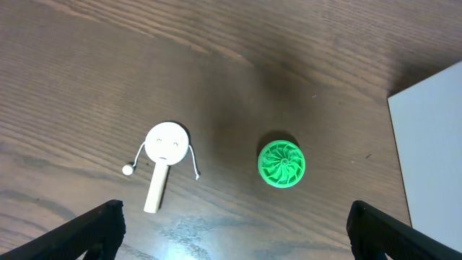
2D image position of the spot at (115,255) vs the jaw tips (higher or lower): lower
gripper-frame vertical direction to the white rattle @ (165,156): down
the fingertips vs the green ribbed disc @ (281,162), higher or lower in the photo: lower
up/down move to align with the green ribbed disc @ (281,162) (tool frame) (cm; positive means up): -7.0
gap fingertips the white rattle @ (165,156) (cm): 18.9
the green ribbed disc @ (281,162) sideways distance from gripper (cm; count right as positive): 5.2
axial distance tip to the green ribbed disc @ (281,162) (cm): 14.0
